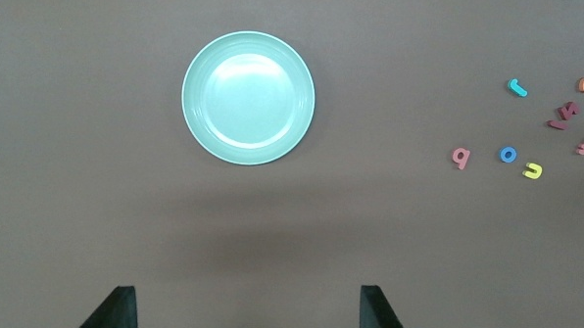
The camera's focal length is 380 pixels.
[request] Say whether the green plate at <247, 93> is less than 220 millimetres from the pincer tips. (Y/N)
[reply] N
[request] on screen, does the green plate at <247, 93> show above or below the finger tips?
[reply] above
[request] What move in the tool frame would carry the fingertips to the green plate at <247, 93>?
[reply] 30 millimetres to the left, 113 millimetres up and 432 millimetres forward
